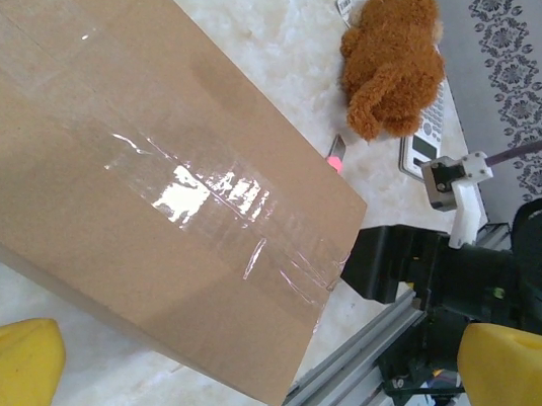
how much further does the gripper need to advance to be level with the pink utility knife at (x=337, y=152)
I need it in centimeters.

38.4 centimeters

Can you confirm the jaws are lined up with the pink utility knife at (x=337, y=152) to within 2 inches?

nope

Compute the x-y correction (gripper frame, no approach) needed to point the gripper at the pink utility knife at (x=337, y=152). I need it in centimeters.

9.2 centimeters to the right; 9.0 centimeters down

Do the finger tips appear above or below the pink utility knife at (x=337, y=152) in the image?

below

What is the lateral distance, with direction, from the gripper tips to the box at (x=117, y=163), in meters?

0.060 meters to the left

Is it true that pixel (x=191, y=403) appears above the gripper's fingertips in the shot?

nope

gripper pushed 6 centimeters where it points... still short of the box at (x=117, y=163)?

yep

